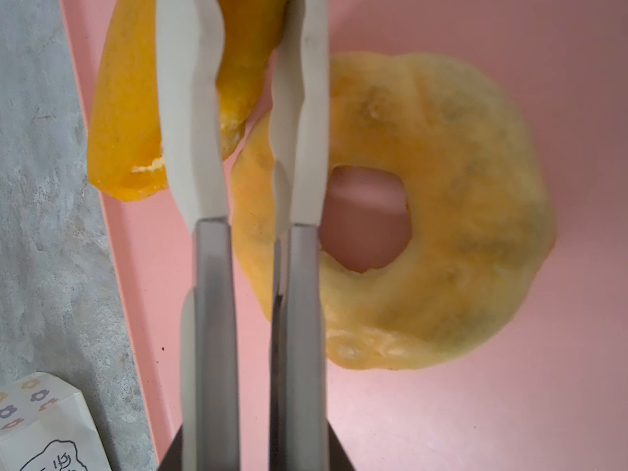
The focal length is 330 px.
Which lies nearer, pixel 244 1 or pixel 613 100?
pixel 244 1

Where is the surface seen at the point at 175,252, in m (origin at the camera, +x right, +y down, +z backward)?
(-0.081, 0.010, -0.177)

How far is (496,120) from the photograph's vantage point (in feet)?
0.311

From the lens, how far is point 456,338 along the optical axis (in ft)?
0.353

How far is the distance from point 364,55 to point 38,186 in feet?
0.868

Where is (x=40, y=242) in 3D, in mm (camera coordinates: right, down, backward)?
(-230, 5, -239)

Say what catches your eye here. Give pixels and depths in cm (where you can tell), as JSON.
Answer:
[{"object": "long loaf", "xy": [124, 103], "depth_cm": 10.9}, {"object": "ring doughnut", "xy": [462, 204]}, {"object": "pink tray", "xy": [562, 28], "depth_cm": 10.8}]

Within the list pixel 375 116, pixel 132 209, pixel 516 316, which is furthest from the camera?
pixel 132 209

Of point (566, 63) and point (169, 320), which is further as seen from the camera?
point (169, 320)

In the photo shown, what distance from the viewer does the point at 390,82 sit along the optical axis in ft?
0.330

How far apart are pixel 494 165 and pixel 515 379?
0.075 metres

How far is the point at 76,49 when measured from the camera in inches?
6.77

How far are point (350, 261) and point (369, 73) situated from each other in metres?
0.064

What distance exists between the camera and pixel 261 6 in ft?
0.285

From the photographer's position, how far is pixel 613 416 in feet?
0.392

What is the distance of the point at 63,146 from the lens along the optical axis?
0.207 meters

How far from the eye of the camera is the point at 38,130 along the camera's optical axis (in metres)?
0.216

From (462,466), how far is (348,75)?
142 mm
